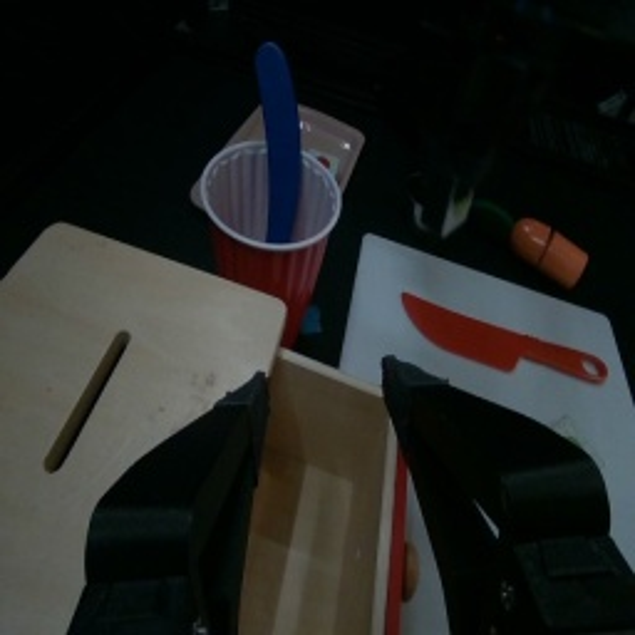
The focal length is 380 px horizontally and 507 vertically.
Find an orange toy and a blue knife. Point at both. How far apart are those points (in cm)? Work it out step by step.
Orange toy: at (551, 244), depth ≈ 36.6 cm
Blue knife: at (281, 125), depth ≈ 25.6 cm
Gap in the image plane ≈ 25.4 cm
Depth gap = 36.6 - 25.6 = 11.0 cm
Straight-line distance = √(gap in the image plane² + depth gap²) = √(25.4² + 11.0²) = 27.7 cm
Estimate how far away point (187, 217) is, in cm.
36.6
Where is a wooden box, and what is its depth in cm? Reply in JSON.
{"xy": [150, 373], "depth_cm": 16.7}
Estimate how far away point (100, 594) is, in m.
0.068
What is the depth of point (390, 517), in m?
0.162
